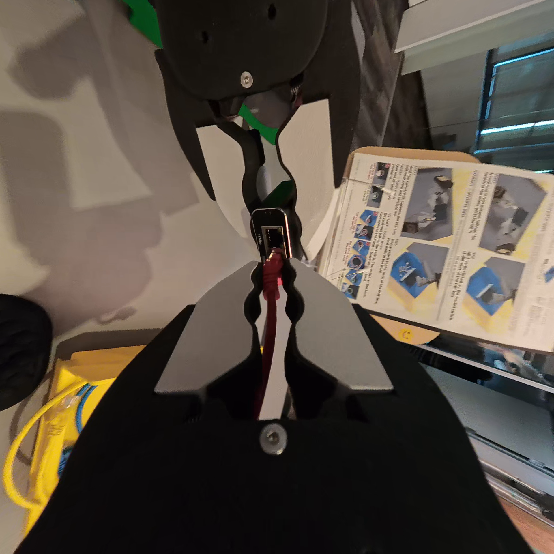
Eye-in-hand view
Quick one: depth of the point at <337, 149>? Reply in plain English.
The estimated depth of the point at <337, 149> from the camera is 11.4 centimeters.
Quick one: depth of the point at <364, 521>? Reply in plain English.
The estimated depth of the point at <364, 521> from the camera is 4.0 centimeters.
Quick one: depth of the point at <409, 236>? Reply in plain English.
The estimated depth of the point at <409, 236> from the camera is 41.7 centimeters.
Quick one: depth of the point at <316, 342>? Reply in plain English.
The estimated depth of the point at <316, 342> from the camera is 7.8 centimeters.
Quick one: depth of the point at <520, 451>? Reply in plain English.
The estimated depth of the point at <520, 451> from the camera is 287.7 centimeters.
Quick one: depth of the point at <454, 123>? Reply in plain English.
The estimated depth of the point at <454, 123> from the camera is 400.8 centimeters.
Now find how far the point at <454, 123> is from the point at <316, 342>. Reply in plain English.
The point at <316, 342> and the point at <454, 123> are 564.4 centimeters apart.
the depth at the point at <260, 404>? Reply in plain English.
In this image, the depth of the point at <260, 404> is roughly 9.7 centimeters.
